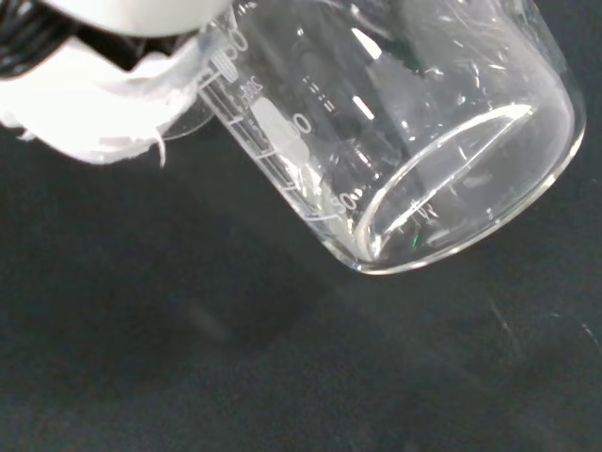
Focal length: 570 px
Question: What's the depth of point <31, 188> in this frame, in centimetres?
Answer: 23.8 cm

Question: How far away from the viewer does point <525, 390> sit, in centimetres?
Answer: 23.0 cm

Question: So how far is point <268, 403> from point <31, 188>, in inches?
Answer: 5.1 in

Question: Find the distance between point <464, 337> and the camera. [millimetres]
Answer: 234 mm

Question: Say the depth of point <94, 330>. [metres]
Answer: 0.224 m

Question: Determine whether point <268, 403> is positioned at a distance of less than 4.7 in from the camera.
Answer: No

